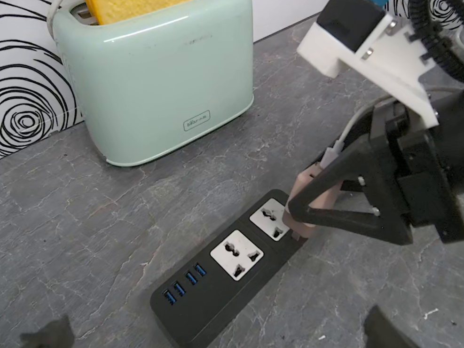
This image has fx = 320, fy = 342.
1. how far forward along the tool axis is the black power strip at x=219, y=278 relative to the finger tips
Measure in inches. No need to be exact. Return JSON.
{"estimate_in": 5}
